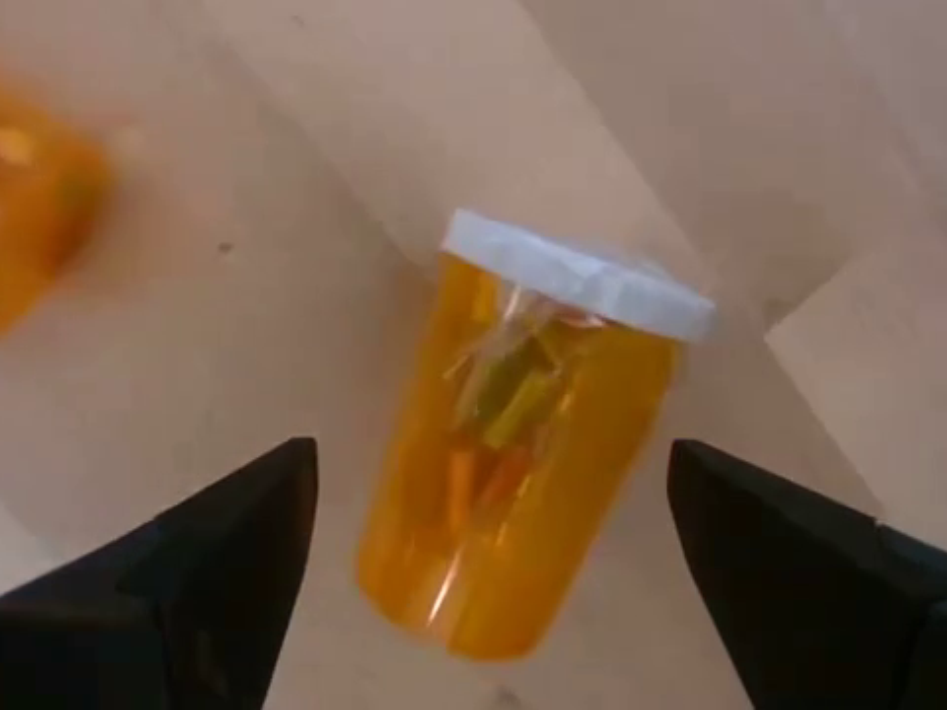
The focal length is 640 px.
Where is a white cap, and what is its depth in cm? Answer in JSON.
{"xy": [577, 275], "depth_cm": 8.9}
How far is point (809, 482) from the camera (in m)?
0.146
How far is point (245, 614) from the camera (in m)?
0.074
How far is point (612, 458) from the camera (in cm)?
10.1
